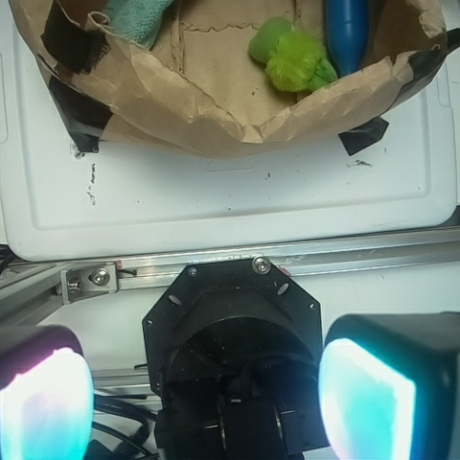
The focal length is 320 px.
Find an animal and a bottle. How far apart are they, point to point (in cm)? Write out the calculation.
Animal: pixel (292, 54), depth ~ 22.3 cm
Bottle: pixel (345, 30), depth ~ 23.0 cm
Gap in the image plane ~ 5.2 cm
Depth gap = 23.0 - 22.3 = 0.7 cm
Distance = sqrt(gap in the image plane**2 + depth gap**2) = sqrt(5.2**2 + 0.7**2) = 5.2 cm
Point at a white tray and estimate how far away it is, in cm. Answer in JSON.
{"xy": [228, 195], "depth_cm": 25.7}
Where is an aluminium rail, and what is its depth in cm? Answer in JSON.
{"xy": [335, 260], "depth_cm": 25.7}
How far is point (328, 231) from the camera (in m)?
0.25
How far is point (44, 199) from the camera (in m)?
0.26
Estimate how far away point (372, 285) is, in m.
0.26
